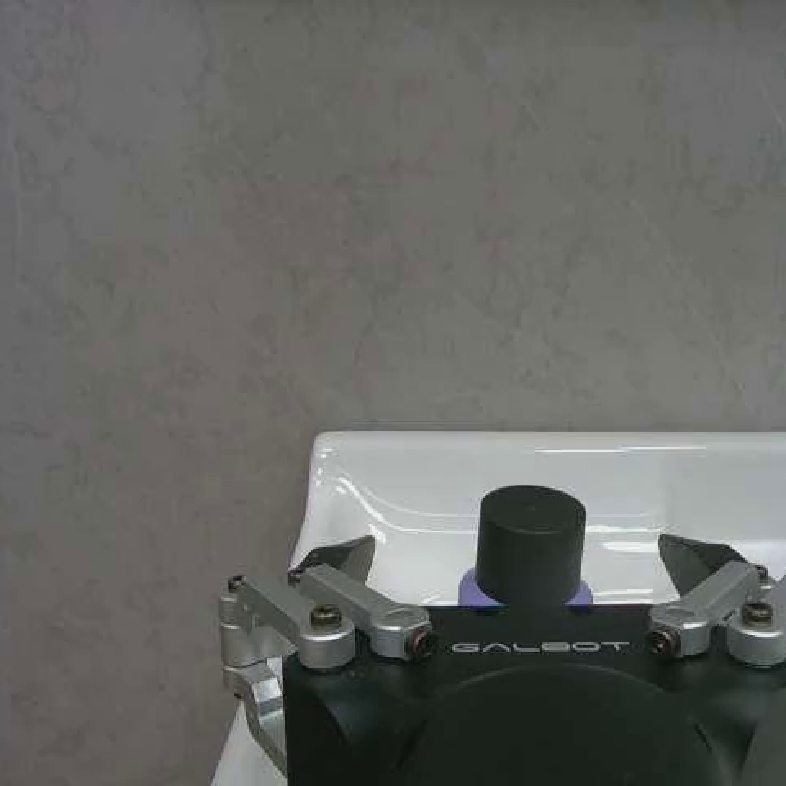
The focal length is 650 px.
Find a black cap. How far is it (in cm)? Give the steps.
Location: (533, 537)
Opposite edges: (477, 541), (581, 550)
Apparent size = √((581 − 477)² + (550 − 541)²) = 104 px
Physical size ≈ 3.3 cm
Depth = focal length × physical size ÷ apparent size = 650 × 3.3 ÷ 104 = 20.6 cm
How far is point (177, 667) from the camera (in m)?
0.45
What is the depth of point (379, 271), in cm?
37.1
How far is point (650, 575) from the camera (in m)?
0.37
